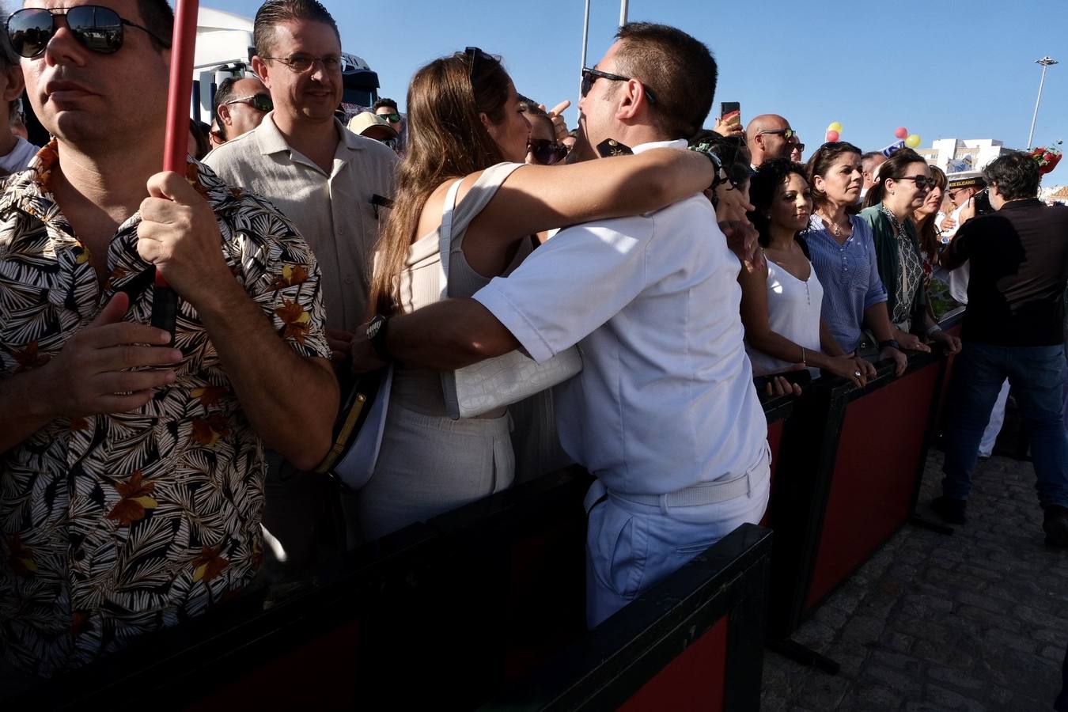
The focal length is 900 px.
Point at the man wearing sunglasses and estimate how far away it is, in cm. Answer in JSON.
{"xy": [631, 338], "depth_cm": 137.3}
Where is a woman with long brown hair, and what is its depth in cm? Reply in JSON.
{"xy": [479, 252], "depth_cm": 141.1}
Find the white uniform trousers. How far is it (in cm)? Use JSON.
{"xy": [657, 538], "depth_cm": 142.1}
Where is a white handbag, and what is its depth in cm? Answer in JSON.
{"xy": [497, 369], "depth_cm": 139.0}
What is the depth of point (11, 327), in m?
1.149
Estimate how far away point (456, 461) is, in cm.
148.5
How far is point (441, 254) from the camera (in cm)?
140.0
